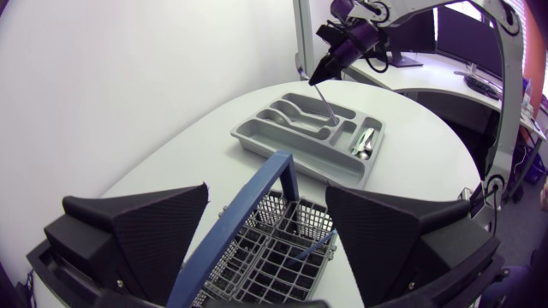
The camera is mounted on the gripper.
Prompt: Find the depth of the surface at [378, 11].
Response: About 9.8 inches

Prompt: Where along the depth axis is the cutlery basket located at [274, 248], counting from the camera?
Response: About 7.9 inches

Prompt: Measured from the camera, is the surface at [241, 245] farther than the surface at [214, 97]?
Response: No

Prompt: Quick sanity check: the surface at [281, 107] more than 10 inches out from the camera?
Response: Yes

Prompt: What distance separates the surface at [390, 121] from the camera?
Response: About 21.6 inches

